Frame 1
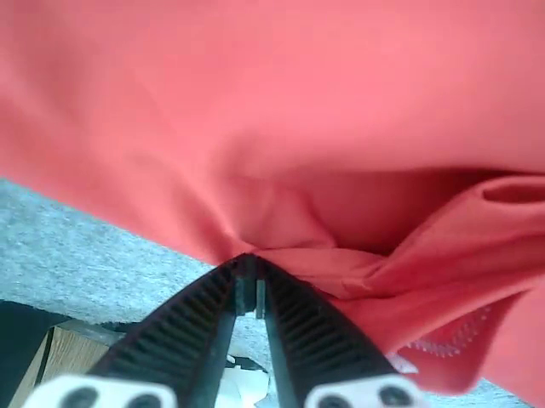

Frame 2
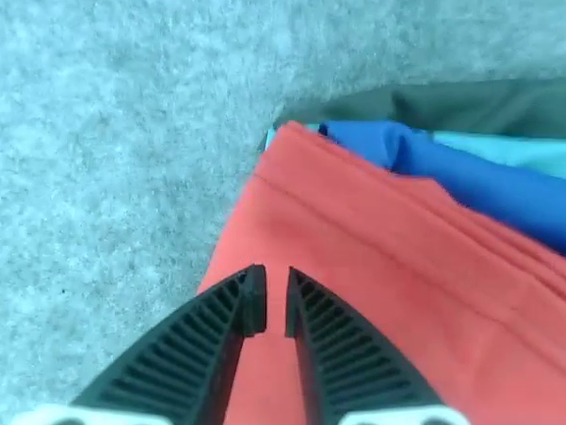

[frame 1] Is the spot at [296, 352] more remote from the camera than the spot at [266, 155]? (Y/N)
N
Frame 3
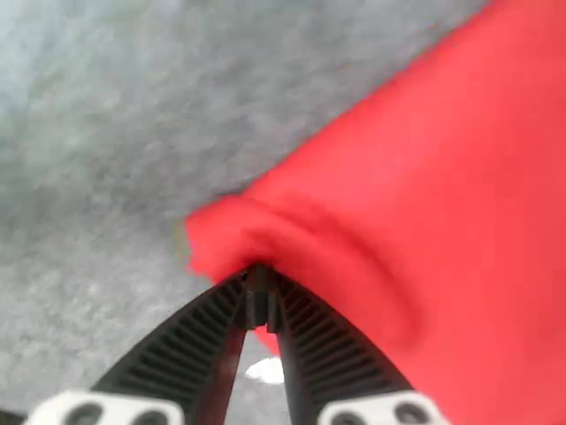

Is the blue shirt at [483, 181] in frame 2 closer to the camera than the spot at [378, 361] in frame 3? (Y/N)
N
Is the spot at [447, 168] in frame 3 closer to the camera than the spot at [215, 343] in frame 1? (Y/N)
N
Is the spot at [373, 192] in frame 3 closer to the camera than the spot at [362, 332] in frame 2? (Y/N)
N
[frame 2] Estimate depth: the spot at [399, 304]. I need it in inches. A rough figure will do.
6in
